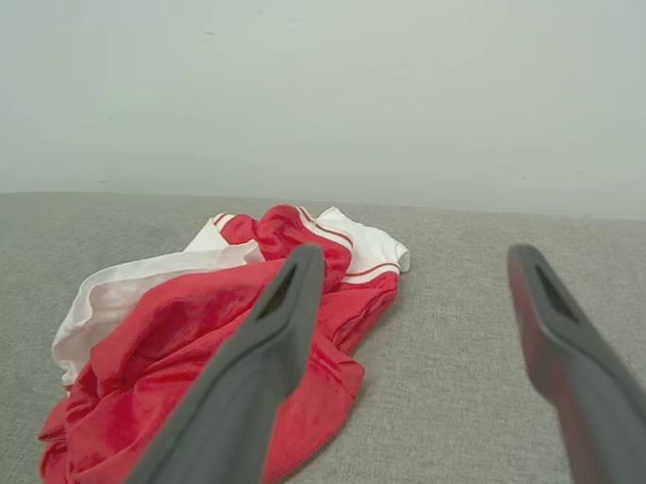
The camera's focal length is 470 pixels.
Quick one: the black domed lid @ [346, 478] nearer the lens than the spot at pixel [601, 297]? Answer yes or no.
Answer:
black domed lid not visible
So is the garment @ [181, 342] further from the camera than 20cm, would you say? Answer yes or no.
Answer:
yes
